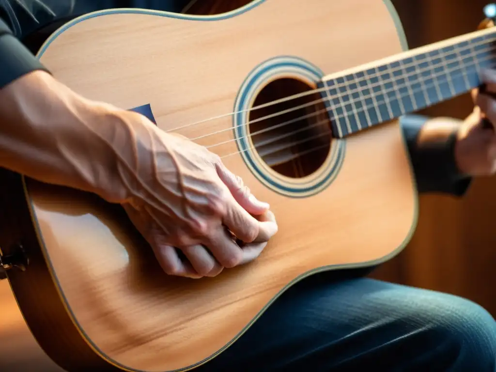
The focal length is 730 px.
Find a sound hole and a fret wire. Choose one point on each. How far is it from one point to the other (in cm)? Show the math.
Sound hole: pixel (290, 129), depth: about 75.2 cm
Fret wire: pixel (364, 103), depth: about 71.6 cm
Difference across the image: about 7.3 cm
Depth difference = 75.2 - 71.6 = 3.6 cm
Total distance = sqrt(difference across the image^2 + depth difference^2) = sqrt(7.3^2 + 3.6^2) = 8.1 cm
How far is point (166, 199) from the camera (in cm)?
58.2
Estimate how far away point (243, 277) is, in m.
0.64
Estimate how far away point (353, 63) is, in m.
0.73
